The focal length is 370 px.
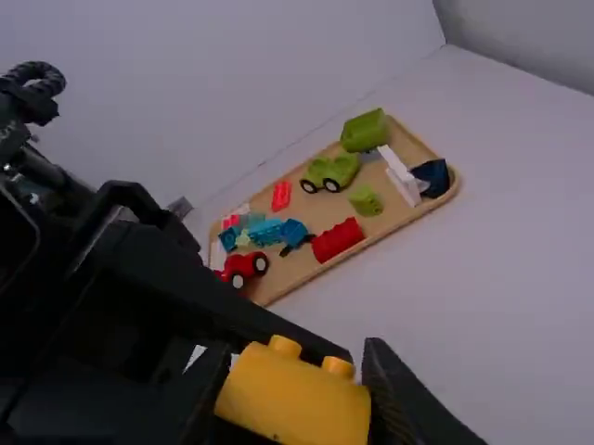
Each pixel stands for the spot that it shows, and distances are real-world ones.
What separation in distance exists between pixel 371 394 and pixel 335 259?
0.36m

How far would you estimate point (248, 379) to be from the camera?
82mm

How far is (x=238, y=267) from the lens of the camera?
48.2 cm

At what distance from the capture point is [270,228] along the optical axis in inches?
20.70

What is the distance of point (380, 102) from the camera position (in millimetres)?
683

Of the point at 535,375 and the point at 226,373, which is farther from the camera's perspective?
the point at 535,375

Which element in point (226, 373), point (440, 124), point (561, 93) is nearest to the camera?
point (226, 373)

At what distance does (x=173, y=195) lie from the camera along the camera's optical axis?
0.81 meters

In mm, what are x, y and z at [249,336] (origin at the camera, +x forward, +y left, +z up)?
(111, 15, -33)

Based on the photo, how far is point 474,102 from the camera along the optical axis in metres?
0.52

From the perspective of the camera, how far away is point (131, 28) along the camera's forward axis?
0.62 metres

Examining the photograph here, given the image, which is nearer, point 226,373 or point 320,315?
point 226,373

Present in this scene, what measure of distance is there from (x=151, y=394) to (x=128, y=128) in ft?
2.38

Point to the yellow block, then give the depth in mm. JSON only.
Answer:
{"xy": [292, 400], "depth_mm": 80}

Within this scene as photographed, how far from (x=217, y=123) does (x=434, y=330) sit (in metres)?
0.58

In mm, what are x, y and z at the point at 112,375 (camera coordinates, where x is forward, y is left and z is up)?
(98, 50, -40)

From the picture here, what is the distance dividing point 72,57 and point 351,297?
0.63 meters

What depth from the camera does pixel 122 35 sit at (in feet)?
2.05
